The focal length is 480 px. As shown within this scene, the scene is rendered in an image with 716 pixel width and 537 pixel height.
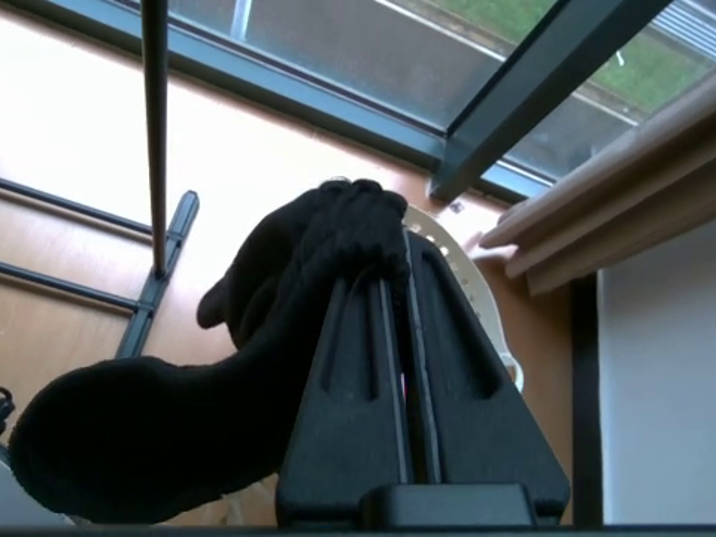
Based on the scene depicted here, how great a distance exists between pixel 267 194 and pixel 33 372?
0.553 m

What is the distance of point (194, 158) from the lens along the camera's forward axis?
1024 millimetres

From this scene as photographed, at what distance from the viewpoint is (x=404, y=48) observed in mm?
1145

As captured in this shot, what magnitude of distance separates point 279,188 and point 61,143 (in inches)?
17.23

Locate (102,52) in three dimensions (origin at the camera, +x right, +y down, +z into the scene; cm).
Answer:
(-55.0, -46.4, 102.3)

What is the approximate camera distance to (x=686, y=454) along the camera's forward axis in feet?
3.034

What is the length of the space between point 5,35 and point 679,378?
1.543 m

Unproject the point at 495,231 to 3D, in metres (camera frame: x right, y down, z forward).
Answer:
(0.346, -0.091, 1.211)

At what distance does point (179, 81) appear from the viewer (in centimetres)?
108.2

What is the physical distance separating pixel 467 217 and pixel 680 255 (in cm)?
49.0

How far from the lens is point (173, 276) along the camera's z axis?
94.0 cm

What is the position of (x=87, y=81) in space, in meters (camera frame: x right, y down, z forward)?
(-0.565, -0.391, 0.992)

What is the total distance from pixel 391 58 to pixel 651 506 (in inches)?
44.57

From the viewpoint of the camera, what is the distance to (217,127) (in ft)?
3.492

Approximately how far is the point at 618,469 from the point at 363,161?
3.005ft

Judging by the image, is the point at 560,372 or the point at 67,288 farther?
the point at 560,372

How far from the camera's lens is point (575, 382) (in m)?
1.219

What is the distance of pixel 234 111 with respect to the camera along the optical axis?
43.15 inches

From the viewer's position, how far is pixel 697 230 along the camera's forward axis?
3.342 ft
